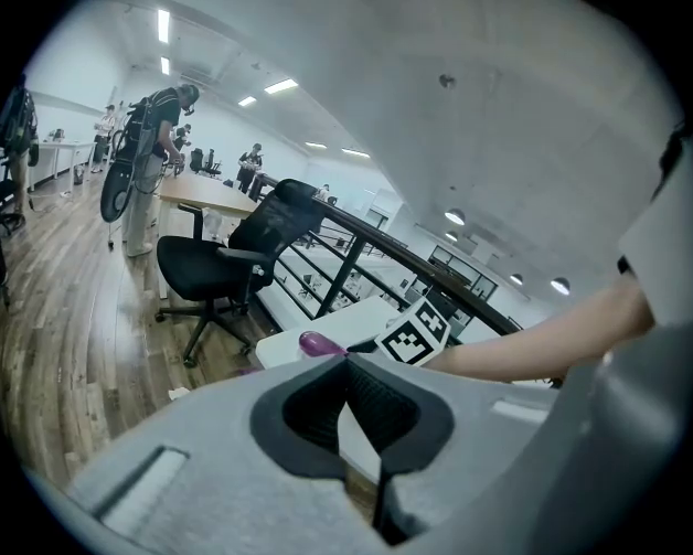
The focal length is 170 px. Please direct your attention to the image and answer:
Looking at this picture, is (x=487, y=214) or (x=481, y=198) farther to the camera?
(x=487, y=214)

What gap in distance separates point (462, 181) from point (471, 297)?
4.64 m

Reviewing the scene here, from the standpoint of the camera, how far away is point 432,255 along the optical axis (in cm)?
788.9

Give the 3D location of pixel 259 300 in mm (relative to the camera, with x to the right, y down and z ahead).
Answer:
(-774, 208, 1385)

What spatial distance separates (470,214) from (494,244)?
1979 mm

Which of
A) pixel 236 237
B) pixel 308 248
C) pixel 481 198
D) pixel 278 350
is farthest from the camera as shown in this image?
pixel 481 198

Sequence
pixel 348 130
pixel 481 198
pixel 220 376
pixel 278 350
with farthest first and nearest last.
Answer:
pixel 481 198 → pixel 348 130 → pixel 220 376 → pixel 278 350

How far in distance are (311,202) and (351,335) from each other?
90.4 centimetres

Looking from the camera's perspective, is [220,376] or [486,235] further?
[486,235]

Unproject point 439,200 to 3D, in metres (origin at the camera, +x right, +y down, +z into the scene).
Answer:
(3.299, -2.738, 5.136)

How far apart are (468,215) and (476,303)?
245.43 inches

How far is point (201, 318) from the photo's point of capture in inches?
33.56

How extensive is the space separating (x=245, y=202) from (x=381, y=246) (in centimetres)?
121.9

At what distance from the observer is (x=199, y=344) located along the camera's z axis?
2.696ft

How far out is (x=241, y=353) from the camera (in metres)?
0.94

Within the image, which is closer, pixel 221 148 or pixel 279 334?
pixel 279 334

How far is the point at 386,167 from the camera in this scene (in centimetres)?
319.0

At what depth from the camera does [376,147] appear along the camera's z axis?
259.4 cm

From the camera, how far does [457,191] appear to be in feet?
13.44

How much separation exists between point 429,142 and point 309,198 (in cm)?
364.5

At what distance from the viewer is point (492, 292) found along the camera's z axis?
260.04 inches

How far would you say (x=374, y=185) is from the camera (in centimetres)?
556.9

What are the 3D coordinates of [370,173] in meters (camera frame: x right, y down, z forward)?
(0.880, -3.859, 5.563)
